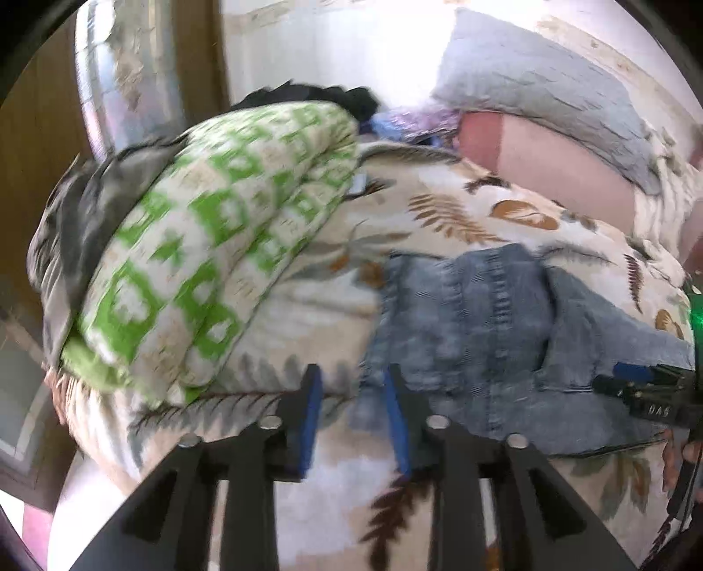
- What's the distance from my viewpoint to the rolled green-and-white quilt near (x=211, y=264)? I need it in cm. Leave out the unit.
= 16.0
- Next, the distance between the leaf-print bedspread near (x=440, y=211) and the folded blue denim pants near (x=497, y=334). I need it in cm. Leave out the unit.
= 28.0
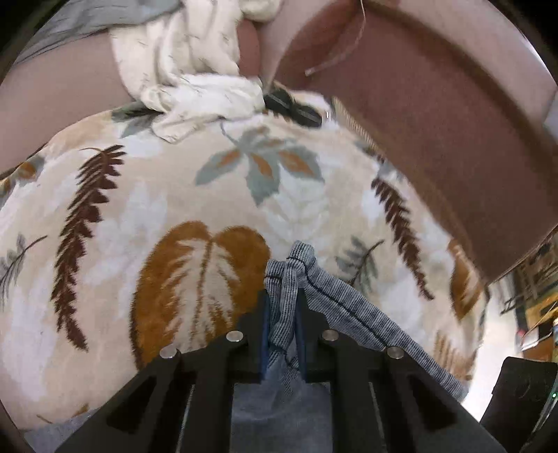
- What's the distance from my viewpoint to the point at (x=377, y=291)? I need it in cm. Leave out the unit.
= 21.3
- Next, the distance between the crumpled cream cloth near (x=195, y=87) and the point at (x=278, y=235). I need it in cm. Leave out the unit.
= 22.8
